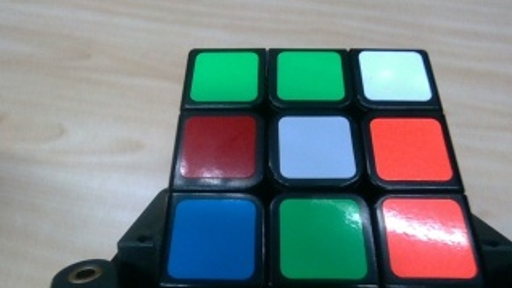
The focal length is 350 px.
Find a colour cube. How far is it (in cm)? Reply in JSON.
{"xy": [319, 234], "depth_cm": 6.5}
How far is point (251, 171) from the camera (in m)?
0.071
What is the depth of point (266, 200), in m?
0.071
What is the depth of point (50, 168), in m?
0.189
